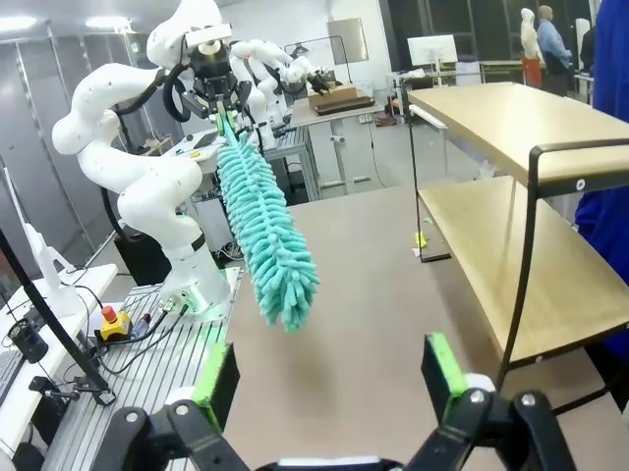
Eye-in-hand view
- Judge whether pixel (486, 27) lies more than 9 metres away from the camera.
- no
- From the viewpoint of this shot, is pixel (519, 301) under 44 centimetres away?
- yes
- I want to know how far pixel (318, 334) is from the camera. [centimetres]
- 59.7 centimetres or so.
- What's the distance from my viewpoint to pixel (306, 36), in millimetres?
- Close to 5482 millimetres.
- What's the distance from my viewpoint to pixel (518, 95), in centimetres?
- Roughly 40.7 centimetres.
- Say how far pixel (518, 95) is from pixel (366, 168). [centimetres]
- Straight line: 327.3 centimetres.
